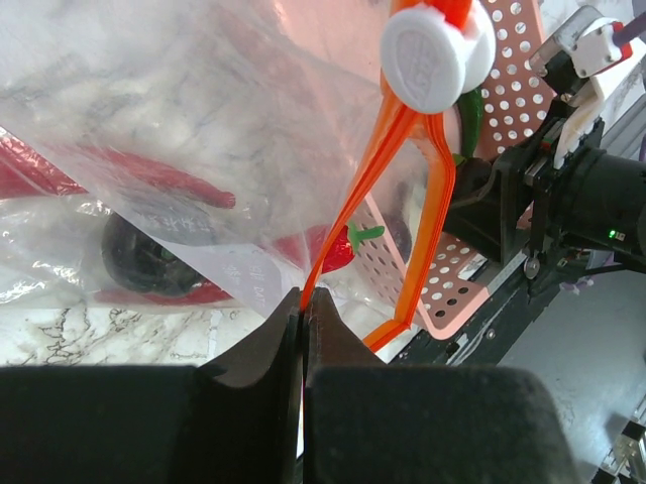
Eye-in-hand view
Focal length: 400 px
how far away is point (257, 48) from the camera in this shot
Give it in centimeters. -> 27.4
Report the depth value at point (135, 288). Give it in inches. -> 9.9
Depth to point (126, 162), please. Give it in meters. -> 0.244
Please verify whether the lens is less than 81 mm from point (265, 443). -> Yes.
